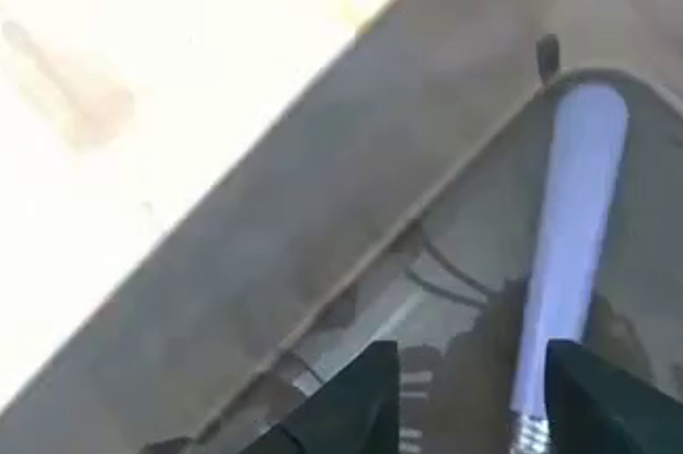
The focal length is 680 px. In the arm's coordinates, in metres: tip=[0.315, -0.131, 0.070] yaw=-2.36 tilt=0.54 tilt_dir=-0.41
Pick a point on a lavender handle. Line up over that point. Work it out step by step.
Lavender handle: pixel (593, 110)
Where the gripper would land: (516, 356)
Offset right in the image ≈ 0.021 m
Offset up in the image ≈ 0.064 m
Image right, in the arm's axes = (cos(yaw), sin(yaw)) = (cos(-2.36), sin(-2.36)) = (-0.710, -0.704)
Image up, in the arm's axes = (-sin(yaw), cos(yaw)) = (0.704, -0.710)
Move = offset right · image right + offset up · image up = 0.021 · (-0.710, -0.704) + 0.064 · (0.704, -0.710) = (0.030, -0.060) m
New position = tip + move = (0.315, -0.131) + (0.030, -0.060) = (0.345, -0.191) m
Length of the move = √(0.030² + (-0.060)²) = 0.067 m
Already lined up (within 0.02 m)? 0.067 ≥ 0.02, so no
